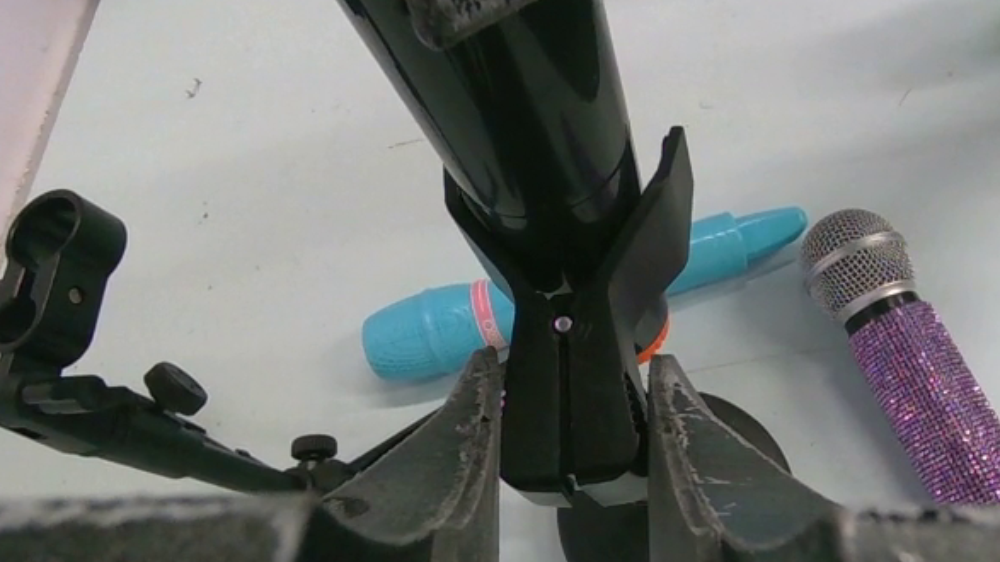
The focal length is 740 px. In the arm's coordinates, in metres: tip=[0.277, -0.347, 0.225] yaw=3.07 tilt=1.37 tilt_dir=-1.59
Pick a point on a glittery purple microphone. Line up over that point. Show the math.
Glittery purple microphone: at (954, 440)
Going straight down, the gripper lands at: (588, 371)
Error right in the image ≈ 0.105 m
Error up in the image ≈ 0.028 m, ignoring height (the point only appears below the landing spot because of the viewpoint)
Image right, in the arm's axes = (cos(yaw), sin(yaw)) = (cos(3.07), sin(3.07)) = (-0.997, 0.072)
Image up, in the arm's axes = (-sin(yaw), cos(yaw)) = (-0.072, -0.997)
Move = error right × image right + error up × image up = 0.105 × (-0.997, 0.072) + 0.028 × (-0.072, -0.997) = (-0.107, -0.020) m
Goal = tip + move = (0.277, -0.347) + (-0.107, -0.020) = (0.170, -0.367) m
Distance to move = √((-0.107)² + (-0.020)²) = 0.109 m
Lined up to begin with (within 0.02 m)? 0.109 ≥ 0.02, so no
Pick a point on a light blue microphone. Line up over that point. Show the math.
Light blue microphone: at (448, 321)
Going straight down, the gripper lands at: (588, 371)
Error right in the image ≈ -0.119 m
Error up in the image ≈ 0.102 m
Image right, in the arm's axes = (cos(yaw), sin(yaw)) = (cos(3.07), sin(3.07)) = (-0.997, 0.072)
Image up, in the arm's axes = (-sin(yaw), cos(yaw)) = (-0.072, -0.997)
Move = error right × image right + error up × image up = -0.119 × (-0.997, 0.072) + 0.102 × (-0.072, -0.997) = (0.111, -0.110) m
Goal = tip + move = (0.277, -0.347) + (0.111, -0.110) = (0.388, -0.457) m
Distance to move = √(0.111² + (-0.110)²) = 0.156 m
Lined up to begin with (within 0.02 m)? 0.156 ≥ 0.02, so no
